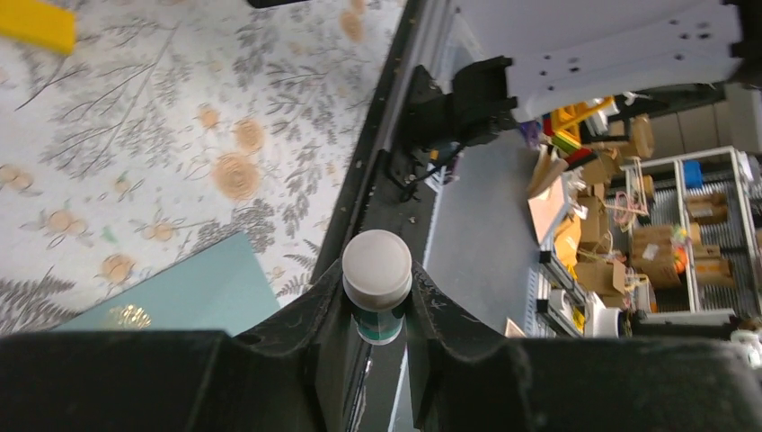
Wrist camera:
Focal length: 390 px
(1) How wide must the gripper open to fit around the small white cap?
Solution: 0.019 metres
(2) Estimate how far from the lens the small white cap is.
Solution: 0.109 metres
